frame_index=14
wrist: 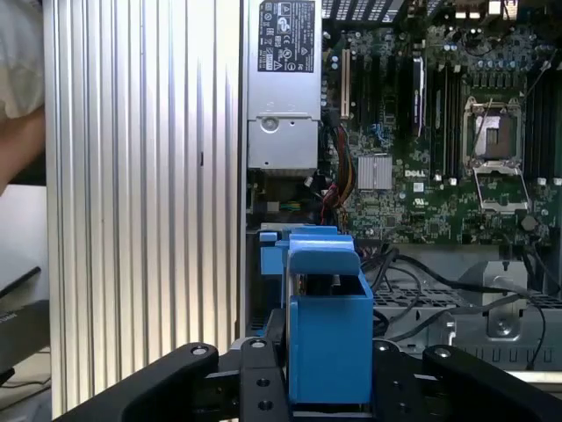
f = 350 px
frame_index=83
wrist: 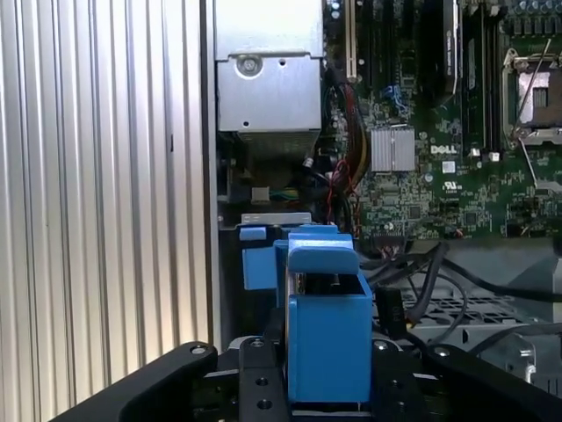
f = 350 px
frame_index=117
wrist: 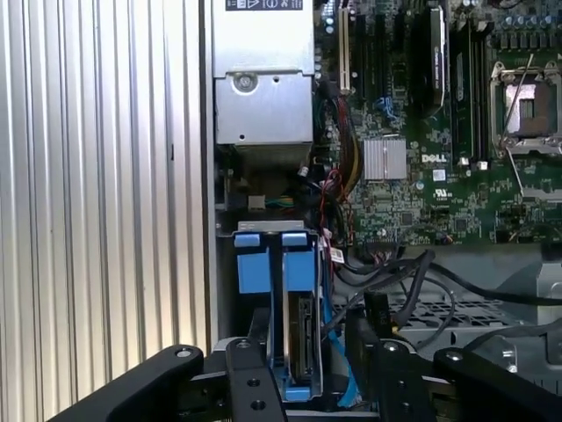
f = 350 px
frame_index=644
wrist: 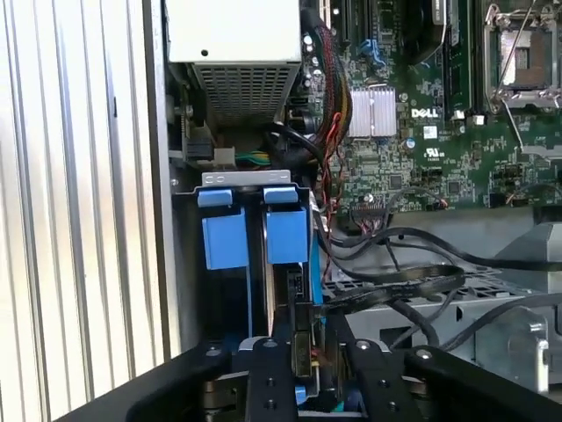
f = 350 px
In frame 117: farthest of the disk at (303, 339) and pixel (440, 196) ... pixel (440, 196)
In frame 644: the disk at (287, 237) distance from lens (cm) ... 17.5
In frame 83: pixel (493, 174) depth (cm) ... 35.7
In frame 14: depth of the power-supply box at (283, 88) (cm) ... 30.6
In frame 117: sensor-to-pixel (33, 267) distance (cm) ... 37.7
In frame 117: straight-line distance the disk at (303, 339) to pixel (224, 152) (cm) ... 13.9
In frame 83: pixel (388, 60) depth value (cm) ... 35.1
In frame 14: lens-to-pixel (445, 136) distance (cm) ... 43.5
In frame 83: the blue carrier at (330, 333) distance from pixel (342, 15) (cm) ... 33.8
